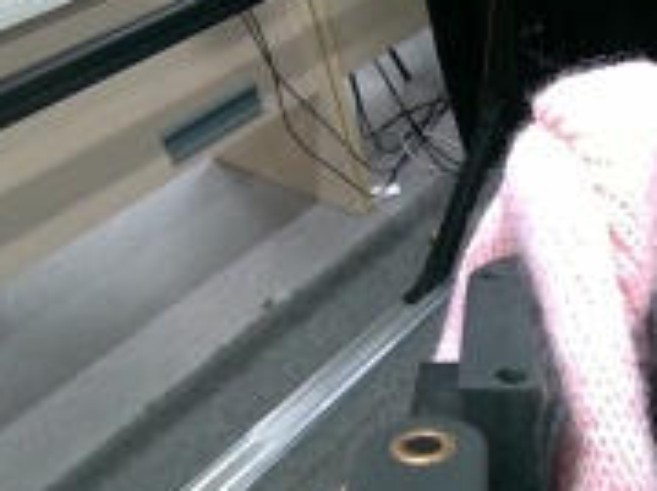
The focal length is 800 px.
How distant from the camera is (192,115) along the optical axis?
4.868 feet

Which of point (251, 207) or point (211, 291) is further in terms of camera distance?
point (251, 207)

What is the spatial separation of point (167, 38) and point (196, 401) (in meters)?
0.71

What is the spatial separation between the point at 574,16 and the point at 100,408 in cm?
118.3

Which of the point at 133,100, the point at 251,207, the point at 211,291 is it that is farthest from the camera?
the point at 251,207

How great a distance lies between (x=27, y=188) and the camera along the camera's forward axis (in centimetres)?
134.7

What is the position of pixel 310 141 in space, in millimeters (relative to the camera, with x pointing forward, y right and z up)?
(1743, -29, 221)

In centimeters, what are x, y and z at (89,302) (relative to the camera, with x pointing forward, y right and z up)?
(180.7, -48.4, -12.2)

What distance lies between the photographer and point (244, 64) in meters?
1.52

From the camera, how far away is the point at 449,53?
1483 mm

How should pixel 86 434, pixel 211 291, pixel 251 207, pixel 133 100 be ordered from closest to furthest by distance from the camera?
pixel 133 100 < pixel 86 434 < pixel 211 291 < pixel 251 207

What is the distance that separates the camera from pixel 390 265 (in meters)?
1.66

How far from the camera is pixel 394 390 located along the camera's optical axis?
1.39 m

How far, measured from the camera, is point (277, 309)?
163.1 centimetres

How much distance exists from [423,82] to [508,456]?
7.407ft

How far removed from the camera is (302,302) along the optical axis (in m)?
1.63

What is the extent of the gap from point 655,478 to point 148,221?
198.0 cm

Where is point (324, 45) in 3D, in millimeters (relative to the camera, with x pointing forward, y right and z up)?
(1618, 1, 394)

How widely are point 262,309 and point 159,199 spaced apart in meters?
0.57

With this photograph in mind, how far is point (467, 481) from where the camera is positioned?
65 millimetres

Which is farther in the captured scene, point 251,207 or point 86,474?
point 251,207

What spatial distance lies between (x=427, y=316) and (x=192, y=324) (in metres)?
0.47
